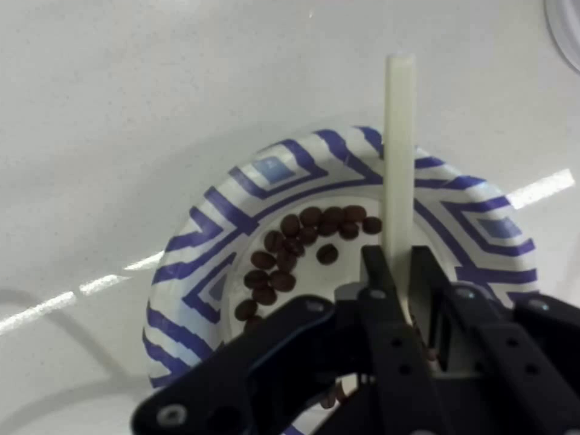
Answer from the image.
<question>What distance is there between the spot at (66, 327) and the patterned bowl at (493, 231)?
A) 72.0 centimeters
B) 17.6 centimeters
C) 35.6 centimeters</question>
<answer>B</answer>
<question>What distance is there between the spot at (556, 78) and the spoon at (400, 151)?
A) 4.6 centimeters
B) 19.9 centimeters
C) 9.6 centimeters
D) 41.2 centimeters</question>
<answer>C</answer>
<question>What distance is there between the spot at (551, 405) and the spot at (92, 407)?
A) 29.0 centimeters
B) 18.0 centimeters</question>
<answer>B</answer>
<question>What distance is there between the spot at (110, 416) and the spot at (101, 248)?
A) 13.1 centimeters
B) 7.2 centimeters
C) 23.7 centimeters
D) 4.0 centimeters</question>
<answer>B</answer>
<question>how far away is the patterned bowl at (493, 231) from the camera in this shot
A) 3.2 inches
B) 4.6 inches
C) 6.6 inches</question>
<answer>C</answer>
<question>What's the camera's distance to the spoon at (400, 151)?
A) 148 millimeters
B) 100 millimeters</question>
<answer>A</answer>
